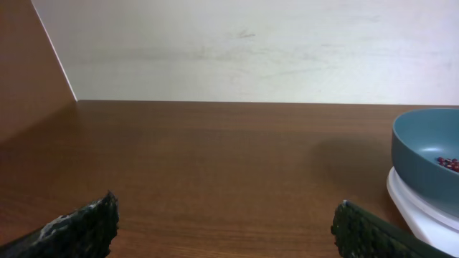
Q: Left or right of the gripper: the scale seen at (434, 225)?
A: right
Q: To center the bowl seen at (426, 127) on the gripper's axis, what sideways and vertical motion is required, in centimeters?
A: 27.7 right and 6.9 down
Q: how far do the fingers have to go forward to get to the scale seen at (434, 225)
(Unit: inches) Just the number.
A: 4.4
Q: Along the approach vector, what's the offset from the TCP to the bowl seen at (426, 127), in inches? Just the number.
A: 8.8
